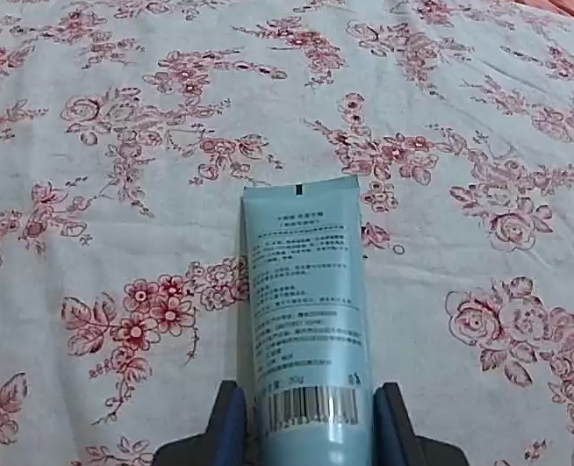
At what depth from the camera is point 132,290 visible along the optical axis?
0.492ft

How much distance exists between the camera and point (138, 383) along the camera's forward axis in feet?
0.426

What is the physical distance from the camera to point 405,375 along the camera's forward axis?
137mm

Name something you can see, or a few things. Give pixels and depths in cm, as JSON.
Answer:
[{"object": "blue tube", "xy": [310, 334], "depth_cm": 12.1}]

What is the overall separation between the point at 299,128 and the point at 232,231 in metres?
0.059

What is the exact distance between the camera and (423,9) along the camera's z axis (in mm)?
301

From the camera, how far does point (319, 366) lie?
0.114 metres

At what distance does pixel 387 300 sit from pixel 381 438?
5.9 centimetres

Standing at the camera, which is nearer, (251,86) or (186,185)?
(186,185)

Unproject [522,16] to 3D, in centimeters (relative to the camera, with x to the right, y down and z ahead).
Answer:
(15.7, -15.0, 32.2)

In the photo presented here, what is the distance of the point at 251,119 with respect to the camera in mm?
209

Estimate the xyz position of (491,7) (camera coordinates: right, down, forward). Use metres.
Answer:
(0.136, -0.155, 0.325)

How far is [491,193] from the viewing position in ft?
0.623

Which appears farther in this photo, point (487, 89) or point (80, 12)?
point (80, 12)

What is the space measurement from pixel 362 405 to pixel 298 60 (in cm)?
17.8

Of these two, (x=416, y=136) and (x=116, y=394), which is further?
(x=416, y=136)

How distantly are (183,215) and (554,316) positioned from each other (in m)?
0.122

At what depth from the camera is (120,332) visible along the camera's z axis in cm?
14.0
